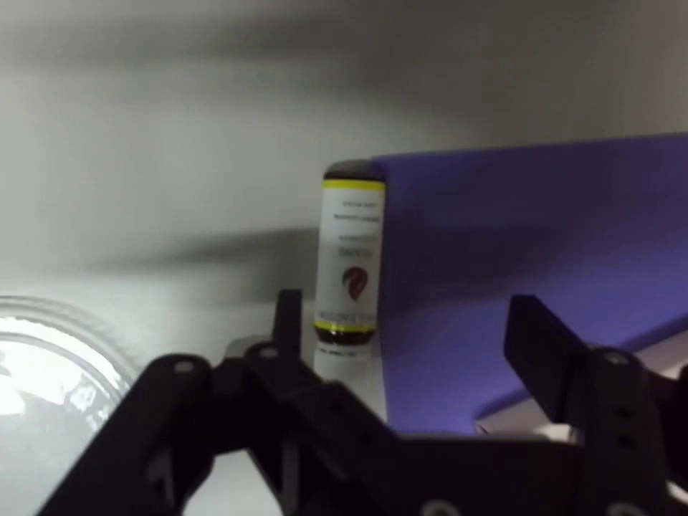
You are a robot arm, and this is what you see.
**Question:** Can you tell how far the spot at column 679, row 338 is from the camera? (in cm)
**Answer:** 25.4 centimetres.

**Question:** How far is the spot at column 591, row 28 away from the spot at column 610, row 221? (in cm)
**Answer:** Close to 8.4 centimetres.

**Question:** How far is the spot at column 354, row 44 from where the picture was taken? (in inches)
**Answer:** 8.3 inches.

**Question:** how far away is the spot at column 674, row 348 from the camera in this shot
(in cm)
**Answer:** Roughly 25.1 centimetres.

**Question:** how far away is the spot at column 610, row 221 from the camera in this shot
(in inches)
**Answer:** It's 9.5 inches away.

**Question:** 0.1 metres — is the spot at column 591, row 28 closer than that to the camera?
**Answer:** no

